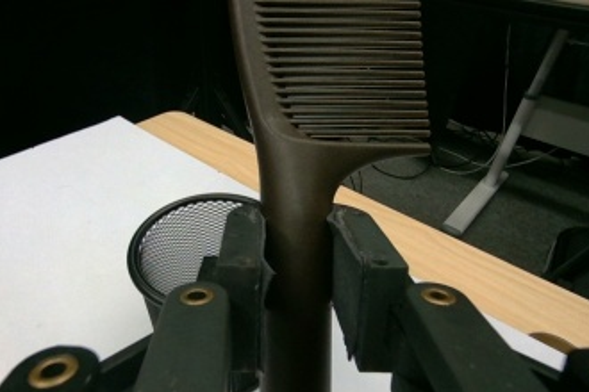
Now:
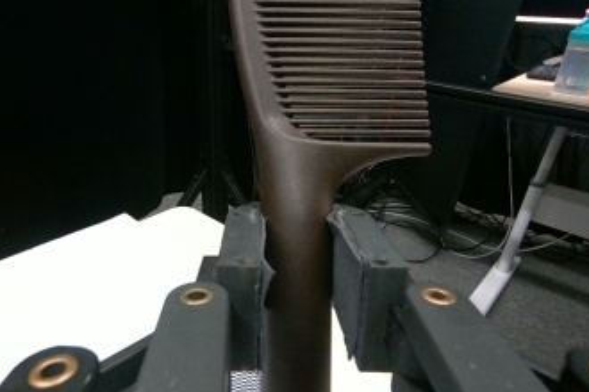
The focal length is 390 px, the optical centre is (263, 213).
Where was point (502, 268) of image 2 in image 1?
[489, 182]
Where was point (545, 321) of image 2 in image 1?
[523, 230]
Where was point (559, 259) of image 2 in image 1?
[545, 174]
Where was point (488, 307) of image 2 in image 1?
[471, 218]
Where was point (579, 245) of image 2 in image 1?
[566, 160]
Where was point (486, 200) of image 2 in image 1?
[477, 113]
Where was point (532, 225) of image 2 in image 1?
[522, 139]
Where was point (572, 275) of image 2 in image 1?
[555, 188]
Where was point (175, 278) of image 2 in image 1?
[171, 170]
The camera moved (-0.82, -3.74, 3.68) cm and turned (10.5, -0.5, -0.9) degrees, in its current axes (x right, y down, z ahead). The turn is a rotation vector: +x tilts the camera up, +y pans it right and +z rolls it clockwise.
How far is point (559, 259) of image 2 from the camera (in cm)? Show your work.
Same point in image 1: (545, 174)
Lens distortion: small
Without the rotation = (545, 174) rotated by (-10.5, 0.5, 0.9) degrees = (550, 250)
Shift in x = 550 - 559 = -9 px, too small to triangulate
Depth: about 157.5 cm
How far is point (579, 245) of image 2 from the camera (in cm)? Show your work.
Same point in image 1: (566, 160)
Lens distortion: small
Without the rotation = (566, 160) rotated by (-10.5, 0.5, 0.9) degrees = (570, 236)
Shift in x = 570 - 579 = -9 px, too small to triangulate
Depth: about 157.2 cm
